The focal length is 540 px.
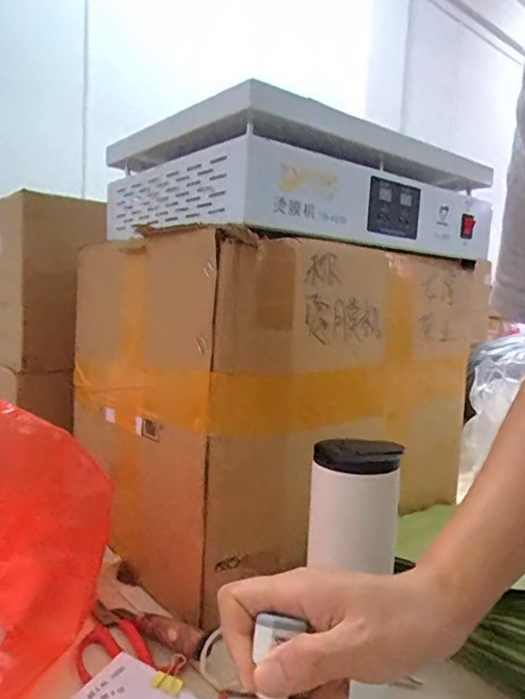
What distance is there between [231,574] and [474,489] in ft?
0.891

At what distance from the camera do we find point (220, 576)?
0.514 meters

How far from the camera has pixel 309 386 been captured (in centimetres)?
55.3

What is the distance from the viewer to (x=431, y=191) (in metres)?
0.648

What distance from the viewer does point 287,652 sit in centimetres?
24.1

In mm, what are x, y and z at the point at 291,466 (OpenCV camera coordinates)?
(29, 118, 547)

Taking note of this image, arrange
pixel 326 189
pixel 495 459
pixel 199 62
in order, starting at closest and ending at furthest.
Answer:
pixel 495 459 → pixel 199 62 → pixel 326 189

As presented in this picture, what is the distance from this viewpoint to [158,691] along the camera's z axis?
0.442 meters

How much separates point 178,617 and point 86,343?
0.419 m

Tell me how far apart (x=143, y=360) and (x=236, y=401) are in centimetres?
13.2

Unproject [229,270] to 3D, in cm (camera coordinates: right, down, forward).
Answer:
(-3.0, -7.2, 49.1)

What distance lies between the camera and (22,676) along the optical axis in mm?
433

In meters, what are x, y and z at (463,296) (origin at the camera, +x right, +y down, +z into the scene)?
(0.275, -0.073, 0.740)

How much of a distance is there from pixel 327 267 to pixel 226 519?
0.264 metres

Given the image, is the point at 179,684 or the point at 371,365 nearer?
the point at 179,684

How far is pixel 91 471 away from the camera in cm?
54.3

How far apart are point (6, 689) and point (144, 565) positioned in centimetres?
16.9

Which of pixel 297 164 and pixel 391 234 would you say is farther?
pixel 391 234

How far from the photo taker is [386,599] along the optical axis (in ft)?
0.854

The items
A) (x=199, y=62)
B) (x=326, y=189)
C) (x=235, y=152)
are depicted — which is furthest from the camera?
(x=326, y=189)

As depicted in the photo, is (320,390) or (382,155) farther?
(382,155)

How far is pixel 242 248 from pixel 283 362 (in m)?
0.120

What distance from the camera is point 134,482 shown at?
0.554 meters
